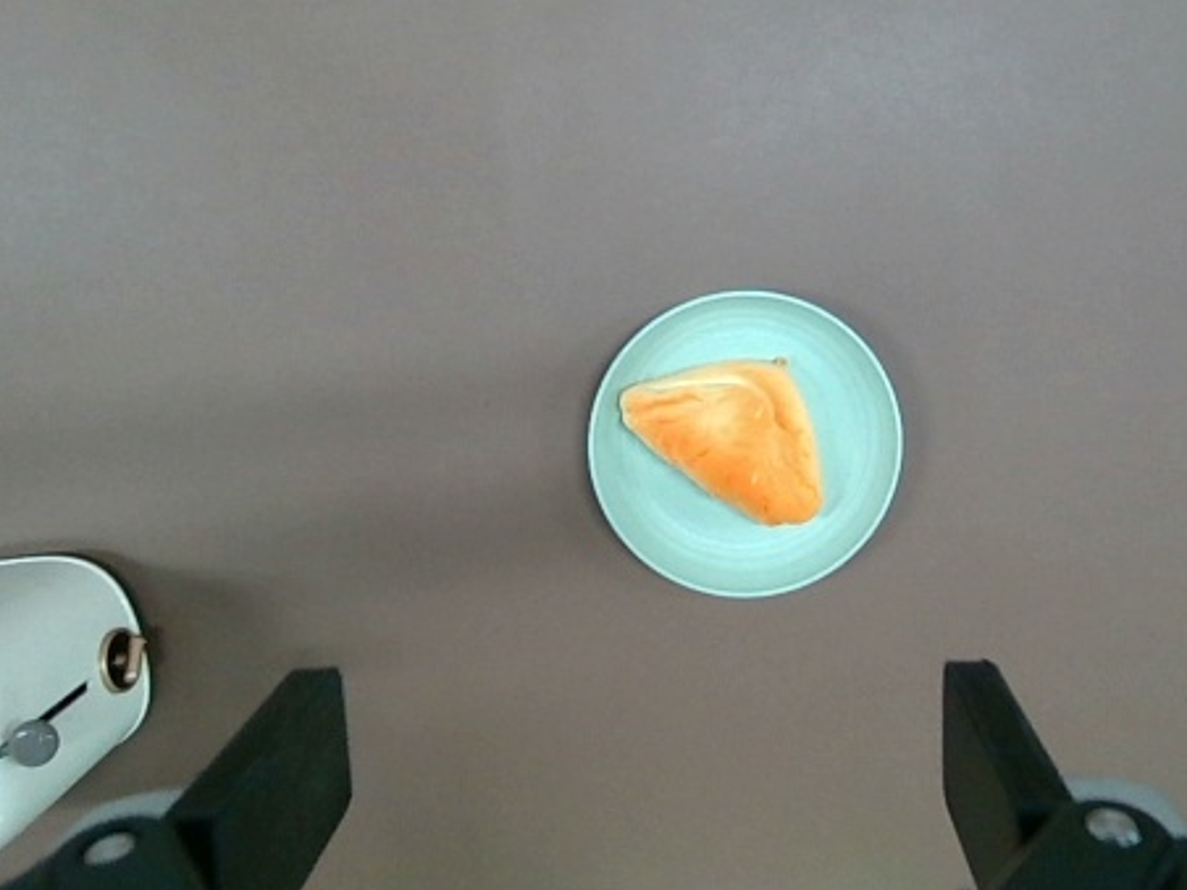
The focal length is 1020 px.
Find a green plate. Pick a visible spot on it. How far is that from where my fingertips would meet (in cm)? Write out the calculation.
Where the fingertips would meet: at (654, 657), depth ≈ 15.5 cm
Green plate: at (681, 531), depth ≈ 65.6 cm
Ahead = object depth - fingertip depth = 65.6 - 15.5 = 50.1 cm
Right of the fingertips ≈ -1.4 cm
Down from the fingertips ≈ 9.1 cm
Straight-line distance = √(ahead² + right² + down²) = √(50.1² + (-1.4)² + 9.1²) = 50.9 cm
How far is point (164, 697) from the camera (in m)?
0.67
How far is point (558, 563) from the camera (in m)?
0.67
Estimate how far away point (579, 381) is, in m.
0.65
